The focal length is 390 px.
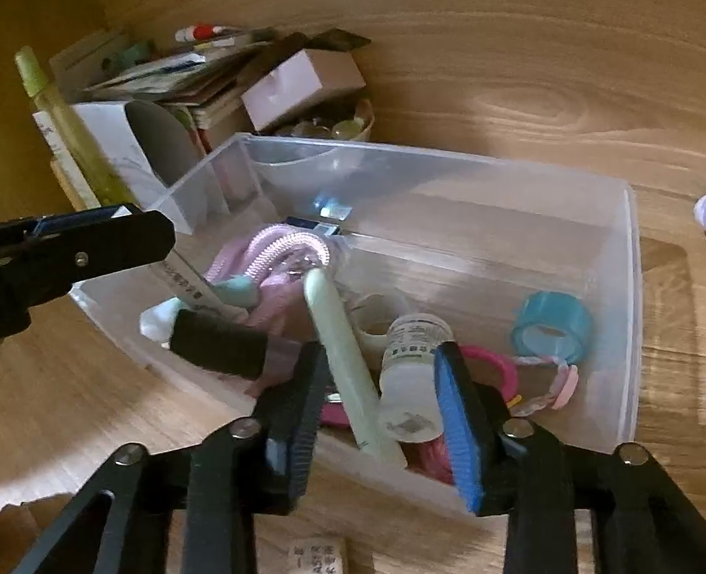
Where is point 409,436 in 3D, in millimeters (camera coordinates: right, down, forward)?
(22, 60, 148)

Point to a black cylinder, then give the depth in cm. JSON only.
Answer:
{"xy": [220, 345], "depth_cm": 16.8}

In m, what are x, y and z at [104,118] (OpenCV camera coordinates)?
(-0.198, -0.127, 0.240)

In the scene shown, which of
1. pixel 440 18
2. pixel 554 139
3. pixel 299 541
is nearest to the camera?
pixel 299 541

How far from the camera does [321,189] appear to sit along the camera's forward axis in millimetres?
260

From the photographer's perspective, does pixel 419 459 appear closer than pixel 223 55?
Yes

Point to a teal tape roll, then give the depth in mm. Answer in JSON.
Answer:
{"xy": [553, 326], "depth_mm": 161}

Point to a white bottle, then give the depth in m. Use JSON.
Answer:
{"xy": [413, 377], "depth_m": 0.146}

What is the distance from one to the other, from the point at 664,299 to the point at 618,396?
0.143m

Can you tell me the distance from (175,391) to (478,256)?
0.207 metres

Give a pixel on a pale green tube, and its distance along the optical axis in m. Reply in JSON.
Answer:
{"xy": [344, 345], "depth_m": 0.169}

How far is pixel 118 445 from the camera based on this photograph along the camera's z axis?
7.75 inches

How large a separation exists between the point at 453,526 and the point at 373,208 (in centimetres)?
19.1

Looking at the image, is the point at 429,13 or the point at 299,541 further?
the point at 429,13

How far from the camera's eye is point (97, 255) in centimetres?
11.1

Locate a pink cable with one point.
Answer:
(283,250)

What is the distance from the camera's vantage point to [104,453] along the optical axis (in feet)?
0.635

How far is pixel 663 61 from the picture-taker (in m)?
0.171

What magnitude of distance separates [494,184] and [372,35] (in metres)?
0.175

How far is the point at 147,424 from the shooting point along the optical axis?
205 mm

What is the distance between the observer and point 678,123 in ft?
0.643

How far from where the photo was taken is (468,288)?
0.227 metres
